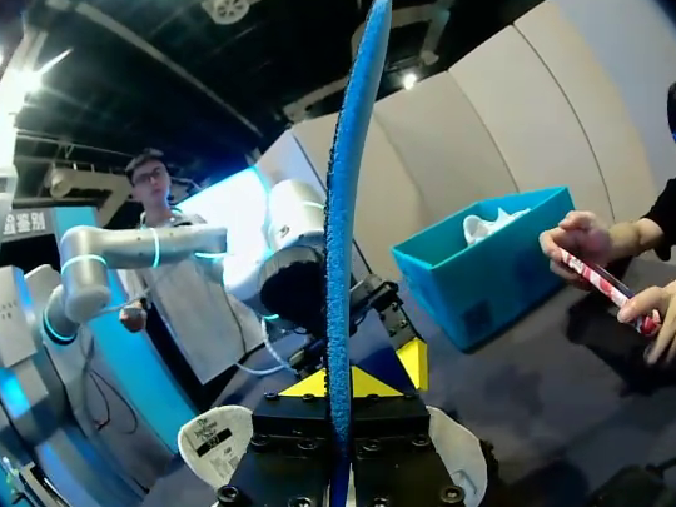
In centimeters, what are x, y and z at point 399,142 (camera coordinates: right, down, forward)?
(50.7, -93.1, 201.3)

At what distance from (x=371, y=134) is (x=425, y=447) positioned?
7.191 feet

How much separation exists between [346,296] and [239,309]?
1.021 metres

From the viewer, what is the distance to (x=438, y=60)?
155.74 inches

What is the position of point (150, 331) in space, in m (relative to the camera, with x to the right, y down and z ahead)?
(-1.967, 0.772, 2.164)

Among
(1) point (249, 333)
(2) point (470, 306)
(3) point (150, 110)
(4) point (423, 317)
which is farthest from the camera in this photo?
(3) point (150, 110)

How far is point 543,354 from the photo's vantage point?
228 millimetres

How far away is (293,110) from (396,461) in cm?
581.9

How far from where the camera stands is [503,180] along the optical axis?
1842 mm

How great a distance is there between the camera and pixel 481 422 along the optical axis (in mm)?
202

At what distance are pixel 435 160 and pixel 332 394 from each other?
7.244 feet

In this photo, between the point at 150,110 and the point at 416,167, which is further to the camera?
the point at 150,110

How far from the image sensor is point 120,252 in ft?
1.649

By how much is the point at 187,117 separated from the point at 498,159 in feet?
16.010

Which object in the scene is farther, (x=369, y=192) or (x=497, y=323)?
(x=369, y=192)

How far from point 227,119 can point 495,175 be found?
4.818 metres

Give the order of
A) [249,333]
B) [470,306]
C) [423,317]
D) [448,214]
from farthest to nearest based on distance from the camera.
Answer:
[448,214] > [249,333] > [423,317] > [470,306]

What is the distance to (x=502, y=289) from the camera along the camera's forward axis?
1.062ft

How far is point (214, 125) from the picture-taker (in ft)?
14.490

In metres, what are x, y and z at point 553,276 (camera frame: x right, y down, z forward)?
(0.346, 0.029, 0.317)

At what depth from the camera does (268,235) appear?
0.380 m

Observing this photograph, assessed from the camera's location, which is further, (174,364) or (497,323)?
(174,364)

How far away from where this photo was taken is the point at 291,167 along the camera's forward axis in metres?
1.892
